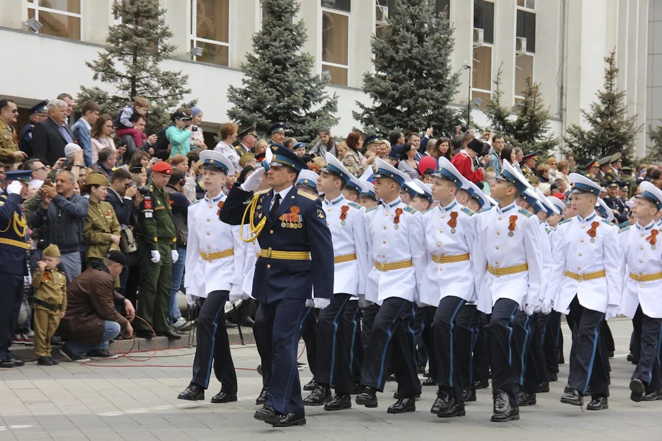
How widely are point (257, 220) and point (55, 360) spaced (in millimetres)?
4236

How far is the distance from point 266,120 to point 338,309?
38.2 feet

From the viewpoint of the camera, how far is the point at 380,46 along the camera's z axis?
79.2 feet

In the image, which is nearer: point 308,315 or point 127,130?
point 308,315

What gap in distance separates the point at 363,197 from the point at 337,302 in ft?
6.03

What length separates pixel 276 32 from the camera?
21.2m

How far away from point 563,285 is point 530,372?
36.1 inches

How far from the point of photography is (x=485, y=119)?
34.9 m

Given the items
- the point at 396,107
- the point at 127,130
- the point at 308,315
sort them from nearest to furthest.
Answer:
the point at 308,315
the point at 127,130
the point at 396,107

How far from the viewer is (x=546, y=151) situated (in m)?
27.9

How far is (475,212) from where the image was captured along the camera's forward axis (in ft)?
33.0

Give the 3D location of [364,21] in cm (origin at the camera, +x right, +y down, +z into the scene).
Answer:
(104, -611, 3177)

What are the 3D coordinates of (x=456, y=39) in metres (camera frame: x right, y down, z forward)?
(4.32, -6.23, 35.53)

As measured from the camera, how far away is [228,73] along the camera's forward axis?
27297 mm

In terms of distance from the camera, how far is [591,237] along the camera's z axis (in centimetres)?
998

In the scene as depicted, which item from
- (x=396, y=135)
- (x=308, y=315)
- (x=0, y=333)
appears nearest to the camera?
(x=308, y=315)

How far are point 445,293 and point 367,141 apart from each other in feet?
31.9

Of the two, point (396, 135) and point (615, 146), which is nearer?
point (396, 135)

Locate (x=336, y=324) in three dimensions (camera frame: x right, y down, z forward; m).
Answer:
(0.05, 0.97, 9.60)

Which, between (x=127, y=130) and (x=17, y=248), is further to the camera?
(x=127, y=130)

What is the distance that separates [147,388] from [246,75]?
12707 mm

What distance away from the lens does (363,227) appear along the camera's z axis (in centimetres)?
1000

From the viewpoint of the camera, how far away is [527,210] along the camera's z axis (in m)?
9.34
